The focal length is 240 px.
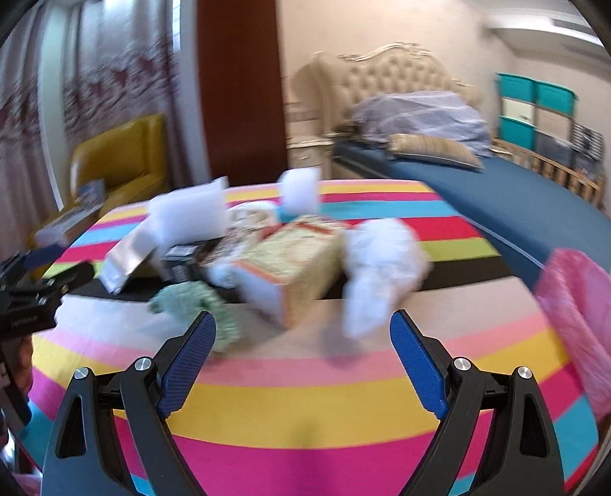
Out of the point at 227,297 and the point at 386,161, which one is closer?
the point at 227,297

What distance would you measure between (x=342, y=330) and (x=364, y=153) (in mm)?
1492

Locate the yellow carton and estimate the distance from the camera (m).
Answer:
(298, 262), 0.186 m

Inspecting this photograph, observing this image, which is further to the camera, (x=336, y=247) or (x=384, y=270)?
(x=336, y=247)

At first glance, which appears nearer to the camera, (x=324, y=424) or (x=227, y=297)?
(x=324, y=424)

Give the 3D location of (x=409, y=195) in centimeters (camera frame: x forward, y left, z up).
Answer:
(43.0, -19.8, 10.1)

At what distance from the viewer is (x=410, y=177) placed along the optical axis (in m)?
1.093

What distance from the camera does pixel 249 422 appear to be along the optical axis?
126mm

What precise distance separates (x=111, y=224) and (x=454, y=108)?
222.8 cm

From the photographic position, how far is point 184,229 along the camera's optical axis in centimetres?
23.2

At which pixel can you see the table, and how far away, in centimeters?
(302, 408), 13.5 centimeters

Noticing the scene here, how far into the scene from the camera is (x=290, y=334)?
0.190 metres

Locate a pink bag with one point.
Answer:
[582,317]

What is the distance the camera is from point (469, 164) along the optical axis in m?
1.073

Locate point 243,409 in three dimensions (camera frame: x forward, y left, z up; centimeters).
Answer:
(13.4, 4.2, -10.8)

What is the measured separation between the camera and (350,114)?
68.00 inches

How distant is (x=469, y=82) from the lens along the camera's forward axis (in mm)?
1912

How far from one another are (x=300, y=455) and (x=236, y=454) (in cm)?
3.9

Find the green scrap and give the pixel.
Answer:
[199, 305]

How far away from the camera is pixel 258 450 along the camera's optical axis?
0.354ft

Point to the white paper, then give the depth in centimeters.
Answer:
[381, 266], 18.4 centimeters

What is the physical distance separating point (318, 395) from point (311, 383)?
0.011 metres
